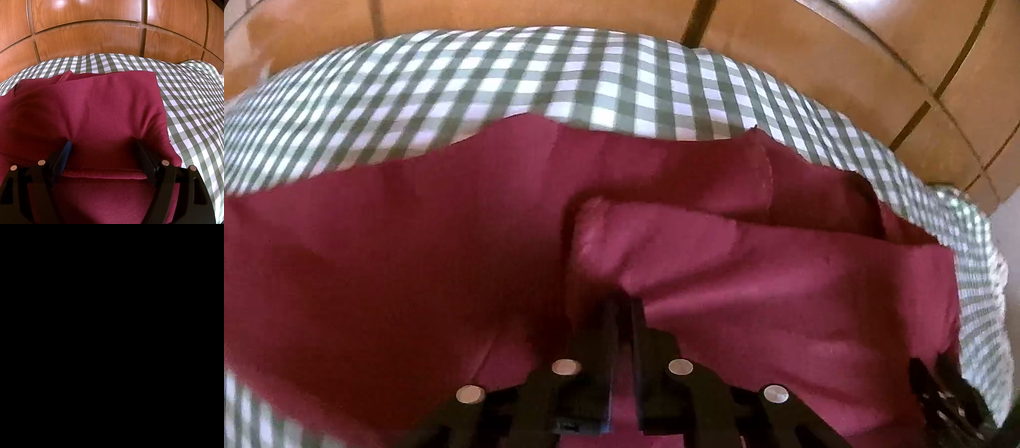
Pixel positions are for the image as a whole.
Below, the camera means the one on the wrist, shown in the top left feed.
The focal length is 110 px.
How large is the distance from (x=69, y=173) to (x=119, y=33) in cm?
40.2

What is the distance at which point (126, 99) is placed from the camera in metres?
0.140

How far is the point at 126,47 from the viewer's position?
1.113 ft

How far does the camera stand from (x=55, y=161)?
0.070 meters

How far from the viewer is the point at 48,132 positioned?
4.31 inches

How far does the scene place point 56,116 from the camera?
0.404 feet

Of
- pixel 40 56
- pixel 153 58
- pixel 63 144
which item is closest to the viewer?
pixel 63 144

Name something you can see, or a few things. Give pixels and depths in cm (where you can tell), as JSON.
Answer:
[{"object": "maroon garment", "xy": [96, 110], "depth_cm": 13.1}, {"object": "checked bedspread", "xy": [197, 106]}]

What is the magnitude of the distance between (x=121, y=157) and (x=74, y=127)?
6.4cm

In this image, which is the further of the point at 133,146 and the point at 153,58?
the point at 153,58

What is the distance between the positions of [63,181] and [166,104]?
0.626 ft

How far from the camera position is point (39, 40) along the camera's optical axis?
236 millimetres

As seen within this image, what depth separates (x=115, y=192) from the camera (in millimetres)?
78

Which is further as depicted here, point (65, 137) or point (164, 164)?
point (65, 137)

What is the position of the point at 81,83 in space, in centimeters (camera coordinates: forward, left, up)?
(15.1, 4.5, 4.3)

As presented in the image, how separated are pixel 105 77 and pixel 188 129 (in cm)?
15.4

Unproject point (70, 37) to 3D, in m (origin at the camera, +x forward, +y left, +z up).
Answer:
(0.268, 0.130, 0.250)

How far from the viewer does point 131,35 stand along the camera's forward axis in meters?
0.302
